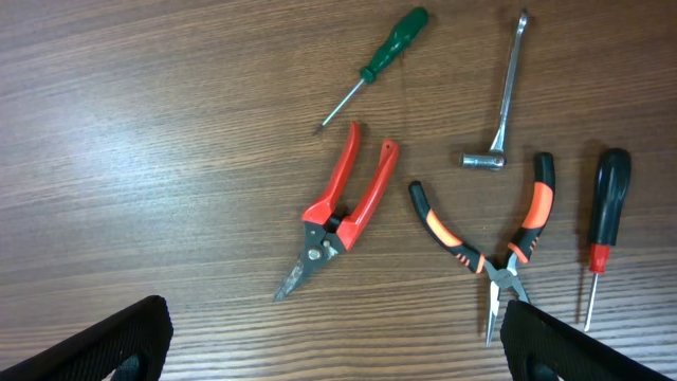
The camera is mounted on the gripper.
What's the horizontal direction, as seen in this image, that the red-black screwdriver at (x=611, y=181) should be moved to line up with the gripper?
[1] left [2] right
[1]
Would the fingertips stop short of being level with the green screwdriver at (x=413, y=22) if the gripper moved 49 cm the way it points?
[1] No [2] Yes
[1]
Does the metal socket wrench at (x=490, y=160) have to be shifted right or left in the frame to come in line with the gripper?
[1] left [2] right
[1]
